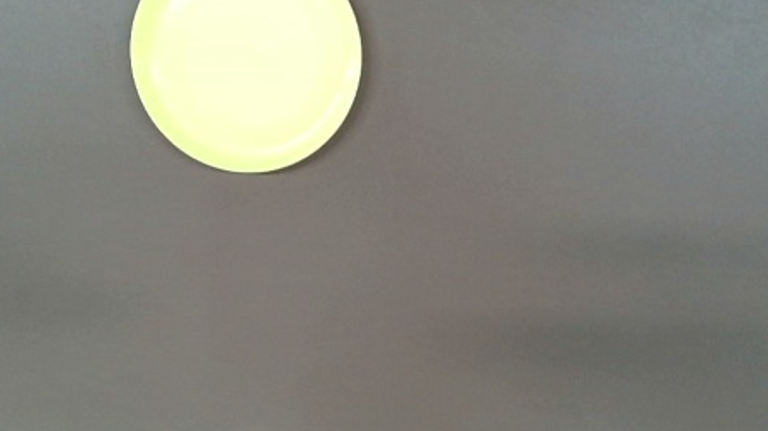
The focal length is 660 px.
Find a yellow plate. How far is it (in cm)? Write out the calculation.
Location: (246, 55)
Edge pixels: (130, 53), (361, 53)
Apparent size = 361 - 130 = 231 px
Real size ~ 18.8 cm
Depth = focal length * real size / apparent size = 660 * 18.8 / 231 = 53.7 cm
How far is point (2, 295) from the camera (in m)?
0.603
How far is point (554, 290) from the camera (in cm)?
58.4
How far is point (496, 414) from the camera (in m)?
0.615
